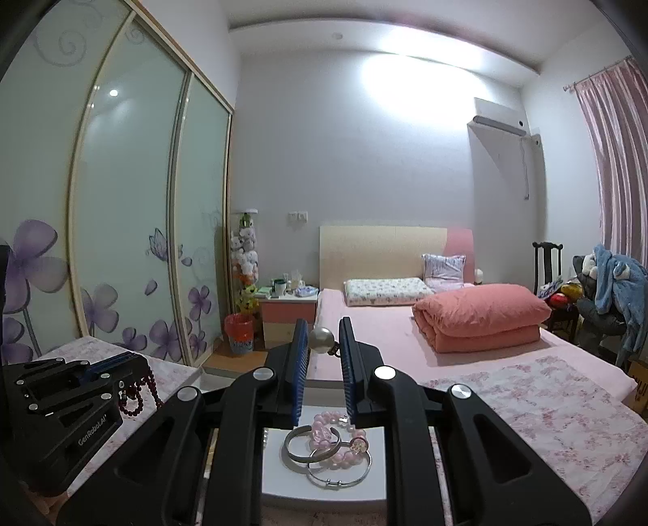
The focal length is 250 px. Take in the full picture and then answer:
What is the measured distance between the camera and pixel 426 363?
3.159 ft

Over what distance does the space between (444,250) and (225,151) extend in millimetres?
2259

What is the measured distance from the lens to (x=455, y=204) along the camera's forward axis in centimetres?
213.6

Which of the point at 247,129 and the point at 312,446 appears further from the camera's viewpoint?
the point at 247,129

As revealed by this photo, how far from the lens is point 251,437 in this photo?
0.049 m

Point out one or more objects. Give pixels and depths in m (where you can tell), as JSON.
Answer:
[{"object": "dark fitting", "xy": [333, 348], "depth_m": 0.123}, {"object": "pink bracelet", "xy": [336, 437]}]

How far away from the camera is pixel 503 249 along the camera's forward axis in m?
2.145

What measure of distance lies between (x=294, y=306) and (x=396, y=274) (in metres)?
0.925

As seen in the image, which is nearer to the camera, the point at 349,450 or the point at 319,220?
the point at 349,450

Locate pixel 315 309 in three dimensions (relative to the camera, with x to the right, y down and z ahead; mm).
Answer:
(-65, 364, 1923)

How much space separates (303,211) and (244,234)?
0.560 metres

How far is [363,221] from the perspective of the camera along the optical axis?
2.193m

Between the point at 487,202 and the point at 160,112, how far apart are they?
9.490 feet

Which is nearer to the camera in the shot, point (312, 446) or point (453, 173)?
point (312, 446)

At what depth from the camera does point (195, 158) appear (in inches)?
62.53

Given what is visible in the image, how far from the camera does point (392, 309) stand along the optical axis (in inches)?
65.84

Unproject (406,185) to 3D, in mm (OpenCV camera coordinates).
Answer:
(754, -717, 2144)

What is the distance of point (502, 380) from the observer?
1.069 feet
